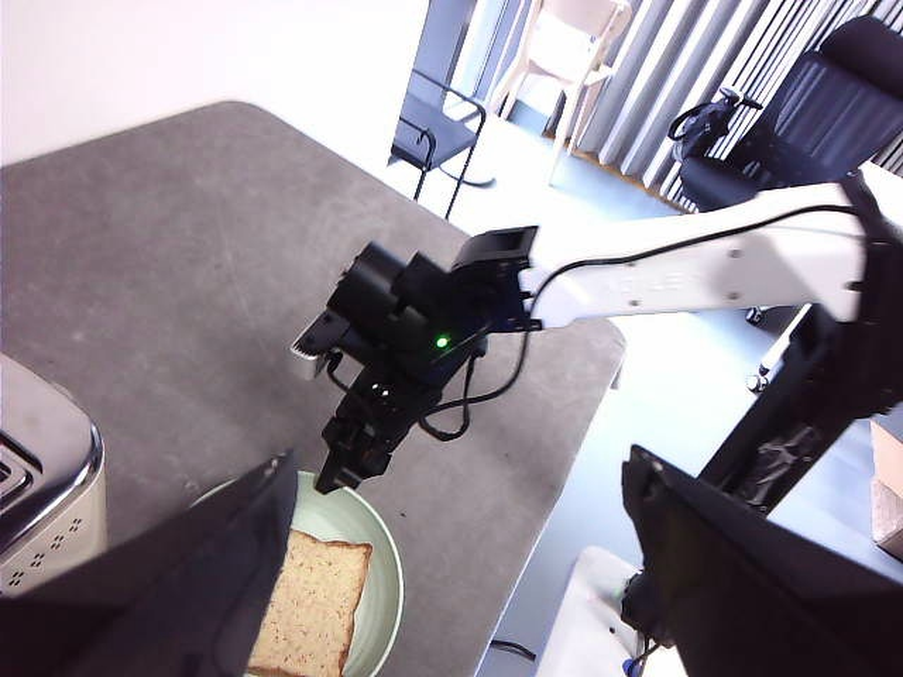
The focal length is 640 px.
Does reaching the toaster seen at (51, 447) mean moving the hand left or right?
Left for the toaster seen at (51, 447).

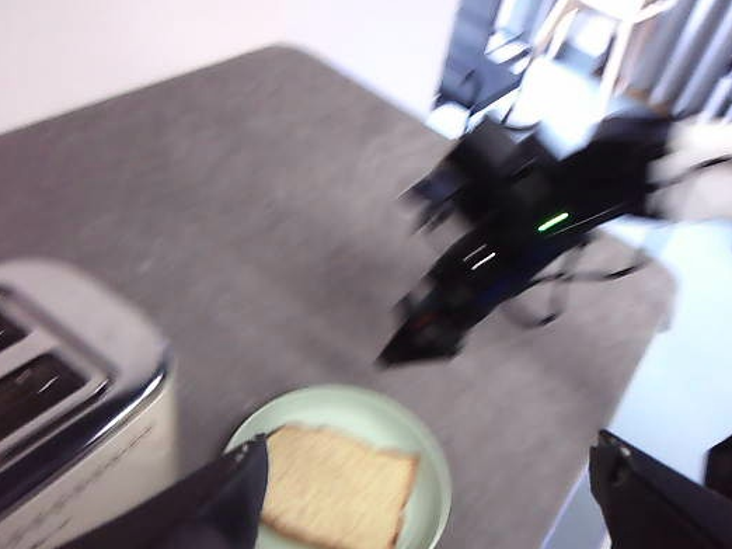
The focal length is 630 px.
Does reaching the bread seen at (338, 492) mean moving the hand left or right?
Left for the bread seen at (338, 492).

